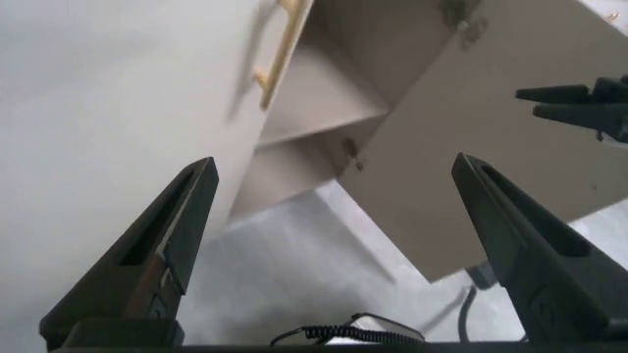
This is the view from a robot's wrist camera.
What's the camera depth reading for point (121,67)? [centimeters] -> 27.2 cm
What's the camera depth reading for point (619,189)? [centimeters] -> 53.1 cm
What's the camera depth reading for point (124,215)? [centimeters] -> 47.7 cm
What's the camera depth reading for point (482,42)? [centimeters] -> 58.9 cm
